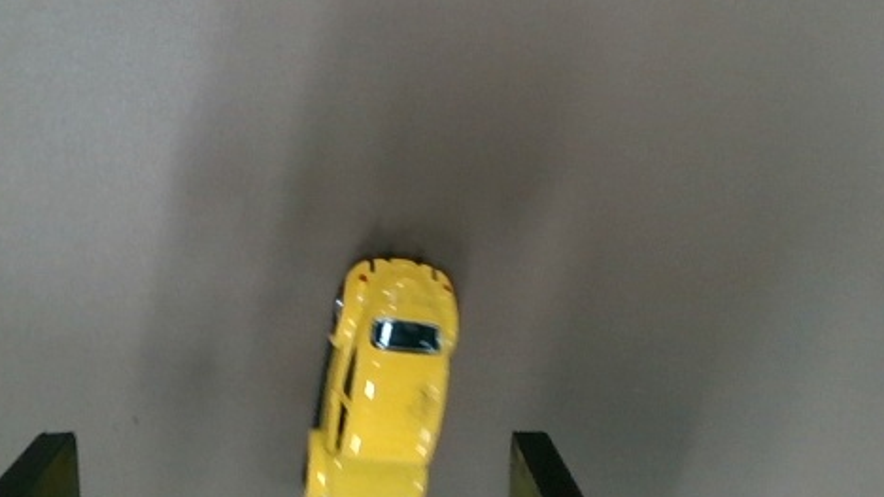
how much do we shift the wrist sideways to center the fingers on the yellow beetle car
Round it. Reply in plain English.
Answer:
0.02m right, more or less.
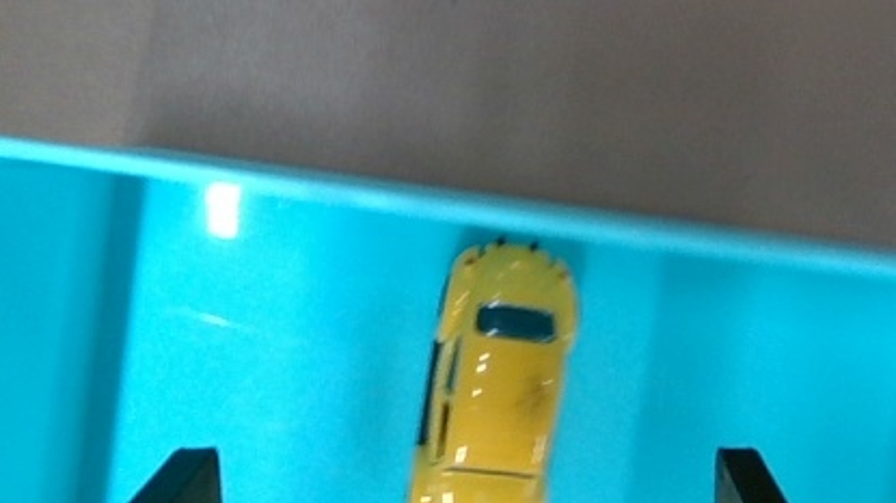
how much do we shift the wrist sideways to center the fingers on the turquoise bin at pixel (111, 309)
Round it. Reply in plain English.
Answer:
0.13m left, more or less.
